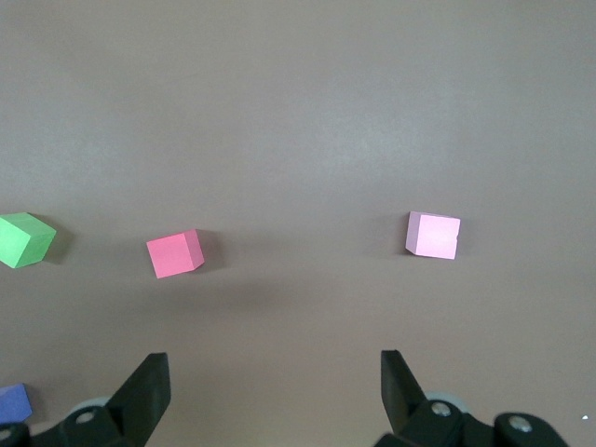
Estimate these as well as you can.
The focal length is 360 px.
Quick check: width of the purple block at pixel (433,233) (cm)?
7.1cm.

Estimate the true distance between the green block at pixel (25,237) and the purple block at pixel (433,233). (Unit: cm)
61.8cm.

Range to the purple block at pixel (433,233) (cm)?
53.5cm.

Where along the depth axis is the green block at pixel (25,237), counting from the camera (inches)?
21.4in.

